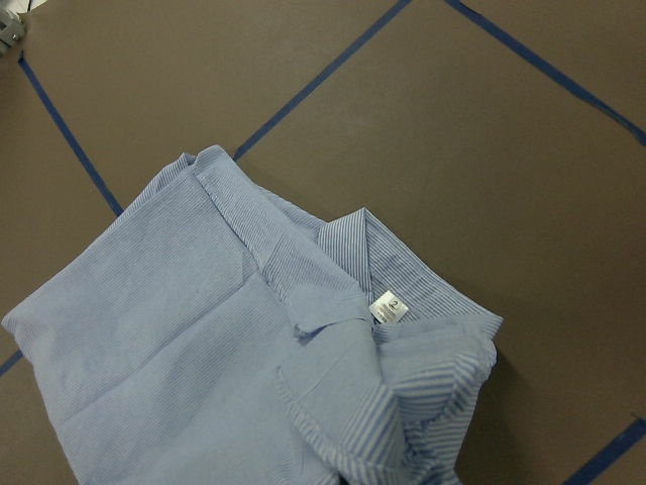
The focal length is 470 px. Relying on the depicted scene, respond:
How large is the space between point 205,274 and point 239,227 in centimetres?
5.4

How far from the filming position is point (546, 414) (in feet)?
1.11

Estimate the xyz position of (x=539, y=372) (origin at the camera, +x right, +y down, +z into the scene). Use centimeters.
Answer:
(16.0, 9.8, 34.7)

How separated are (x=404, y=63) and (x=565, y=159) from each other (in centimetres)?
17.3

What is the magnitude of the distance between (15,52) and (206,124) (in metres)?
0.34

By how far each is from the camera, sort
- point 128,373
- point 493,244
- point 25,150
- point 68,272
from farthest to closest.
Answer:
point 25,150 > point 68,272 > point 128,373 > point 493,244

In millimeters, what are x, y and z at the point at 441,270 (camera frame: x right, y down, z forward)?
(97, 24, 386)

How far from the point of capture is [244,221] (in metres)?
0.44

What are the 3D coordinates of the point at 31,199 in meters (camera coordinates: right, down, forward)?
(-0.339, -0.048, 0.540)

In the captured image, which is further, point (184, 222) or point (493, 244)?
point (184, 222)

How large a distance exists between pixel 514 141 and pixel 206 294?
307 millimetres

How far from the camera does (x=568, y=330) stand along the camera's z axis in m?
0.35

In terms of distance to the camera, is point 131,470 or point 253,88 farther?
point 253,88

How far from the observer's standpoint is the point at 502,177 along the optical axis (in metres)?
0.39

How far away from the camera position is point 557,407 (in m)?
0.34

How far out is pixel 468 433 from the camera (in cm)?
34.9

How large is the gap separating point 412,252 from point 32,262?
0.41 m

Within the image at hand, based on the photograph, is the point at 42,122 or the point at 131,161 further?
the point at 42,122

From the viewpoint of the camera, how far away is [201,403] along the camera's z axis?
0.41 m

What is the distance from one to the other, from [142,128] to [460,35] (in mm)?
347

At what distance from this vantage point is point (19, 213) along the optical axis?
0.54m

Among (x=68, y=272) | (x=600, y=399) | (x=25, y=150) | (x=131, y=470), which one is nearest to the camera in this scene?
(x=600, y=399)

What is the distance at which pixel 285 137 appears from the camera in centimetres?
46.3
